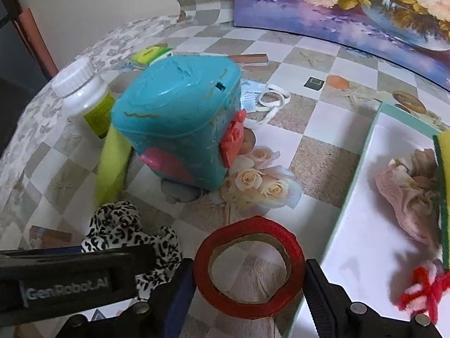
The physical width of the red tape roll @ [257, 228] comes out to 5.5 centimetres.
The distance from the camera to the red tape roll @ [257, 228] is 11.8 centimetres.
